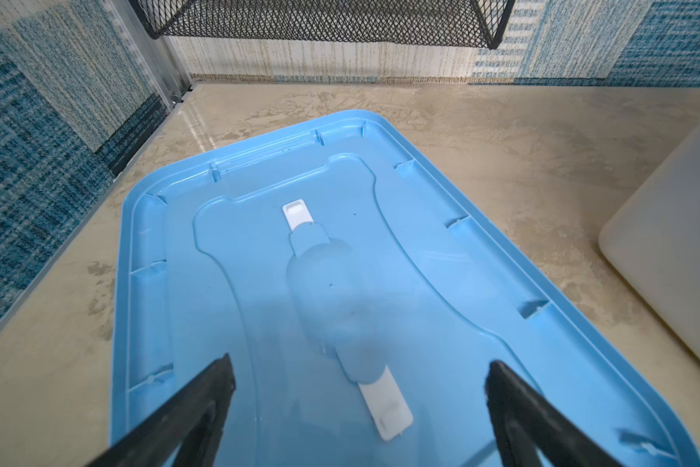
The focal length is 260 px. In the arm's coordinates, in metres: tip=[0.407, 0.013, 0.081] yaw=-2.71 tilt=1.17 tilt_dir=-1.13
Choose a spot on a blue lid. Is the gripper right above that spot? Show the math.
Blue lid: at (361, 295)
Going straight down, the gripper lands at: (358, 405)
Error right in the picture: about 0.003 m
Error up in the picture: about 0.057 m
Picture right, in the arm's axes = (cos(yaw), sin(yaw)) = (cos(-2.71), sin(-2.71)) = (-0.908, -0.418)
Picture up, in the arm's axes = (-sin(yaw), cos(yaw)) = (0.418, -0.908)
Move = error right * picture right + error up * picture up = 0.003 * (-0.908, -0.418) + 0.057 * (0.418, -0.908) = (0.021, -0.053) m
New position = tip + move = (0.407, 0.013) + (0.021, -0.053) = (0.428, -0.040) m
Length of the move = sqrt(0.021^2 + (-0.053)^2) = 0.057 m
Lined up (within 0.02 m)? 0.057 >= 0.02, so no
